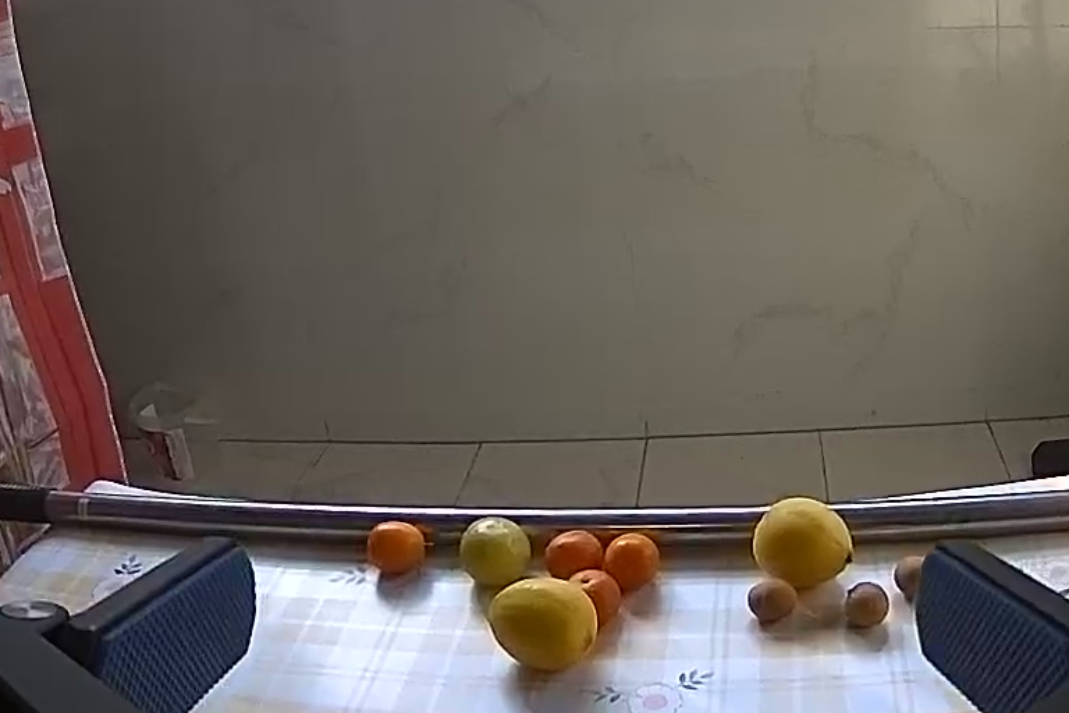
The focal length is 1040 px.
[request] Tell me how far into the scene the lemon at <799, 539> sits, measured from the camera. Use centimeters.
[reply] Close to 59.1 centimeters.
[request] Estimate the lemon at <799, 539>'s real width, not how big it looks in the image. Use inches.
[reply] Close to 2.3 inches.
